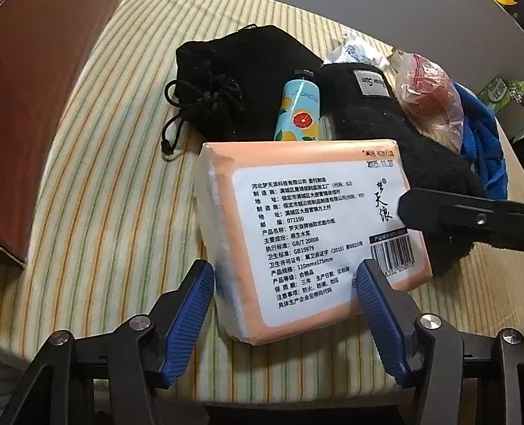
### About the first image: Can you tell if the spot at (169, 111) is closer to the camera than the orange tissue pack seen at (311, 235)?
No

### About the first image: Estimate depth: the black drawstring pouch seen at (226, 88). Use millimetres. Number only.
153

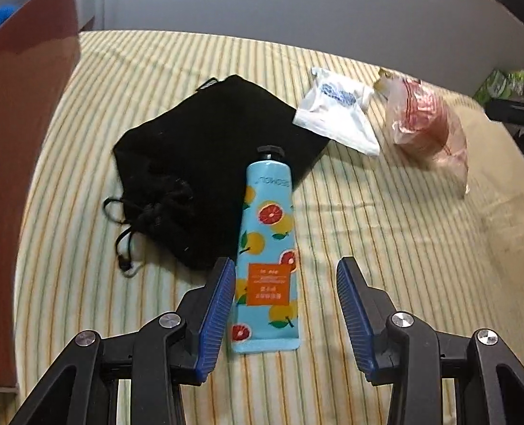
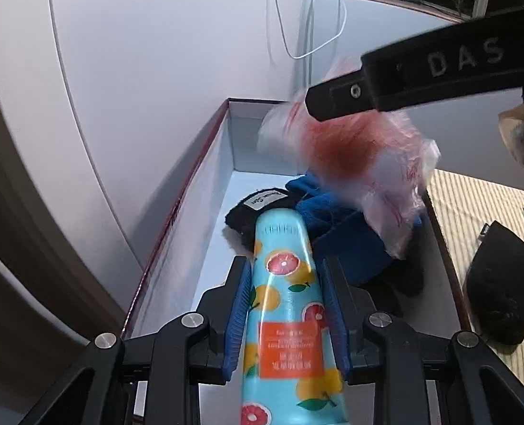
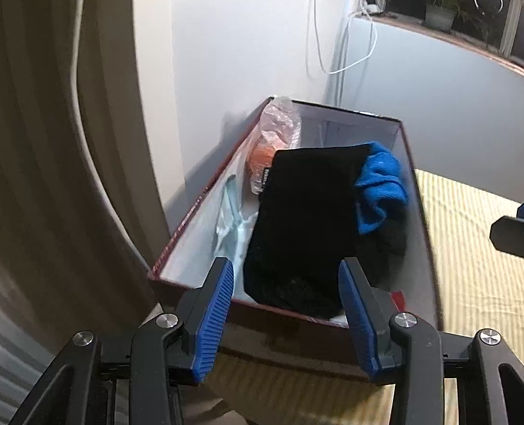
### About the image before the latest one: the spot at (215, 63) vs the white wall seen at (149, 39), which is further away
spot at (215, 63)

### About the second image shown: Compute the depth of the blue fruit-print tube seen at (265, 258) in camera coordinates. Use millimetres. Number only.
148

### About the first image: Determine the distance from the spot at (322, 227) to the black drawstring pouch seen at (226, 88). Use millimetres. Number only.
95

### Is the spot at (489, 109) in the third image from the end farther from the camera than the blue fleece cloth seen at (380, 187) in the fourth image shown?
No

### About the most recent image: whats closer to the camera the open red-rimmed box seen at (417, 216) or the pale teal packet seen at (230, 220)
open red-rimmed box

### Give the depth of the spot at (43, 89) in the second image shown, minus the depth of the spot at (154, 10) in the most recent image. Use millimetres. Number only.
29

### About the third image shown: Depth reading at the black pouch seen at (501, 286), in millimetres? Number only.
202

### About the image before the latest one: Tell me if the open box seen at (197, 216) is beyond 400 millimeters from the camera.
No

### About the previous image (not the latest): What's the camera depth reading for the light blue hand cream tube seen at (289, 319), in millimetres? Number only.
94

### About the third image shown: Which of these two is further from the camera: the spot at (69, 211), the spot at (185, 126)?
spot at (185, 126)

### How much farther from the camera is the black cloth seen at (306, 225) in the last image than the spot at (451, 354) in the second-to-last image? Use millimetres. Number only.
168

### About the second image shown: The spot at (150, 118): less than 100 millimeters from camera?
No

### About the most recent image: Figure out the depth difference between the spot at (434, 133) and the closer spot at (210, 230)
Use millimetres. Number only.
425

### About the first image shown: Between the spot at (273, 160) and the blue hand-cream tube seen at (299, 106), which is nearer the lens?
spot at (273, 160)

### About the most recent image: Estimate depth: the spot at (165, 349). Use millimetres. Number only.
70

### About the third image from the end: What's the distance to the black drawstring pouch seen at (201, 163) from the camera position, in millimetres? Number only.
157

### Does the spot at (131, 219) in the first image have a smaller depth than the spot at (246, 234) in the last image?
Yes

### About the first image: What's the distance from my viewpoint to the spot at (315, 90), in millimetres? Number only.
176

